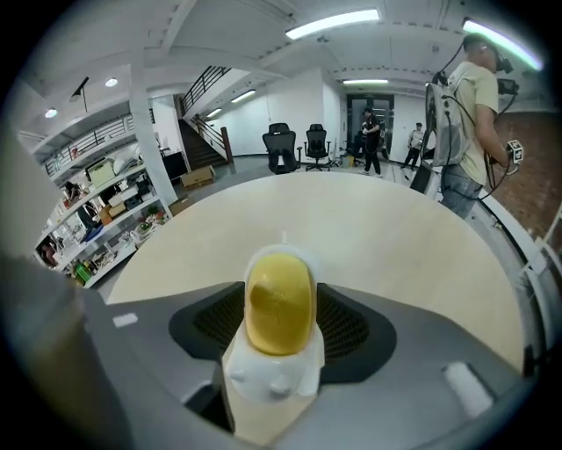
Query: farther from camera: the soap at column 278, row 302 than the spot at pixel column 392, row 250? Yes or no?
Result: no
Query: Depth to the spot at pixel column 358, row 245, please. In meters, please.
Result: 0.233
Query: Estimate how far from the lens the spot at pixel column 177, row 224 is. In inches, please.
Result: 14.4
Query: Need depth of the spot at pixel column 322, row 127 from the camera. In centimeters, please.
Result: 302.7
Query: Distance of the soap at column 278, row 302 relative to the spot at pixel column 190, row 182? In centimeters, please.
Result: 297.8
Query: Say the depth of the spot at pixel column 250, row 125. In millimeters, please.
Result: 4347
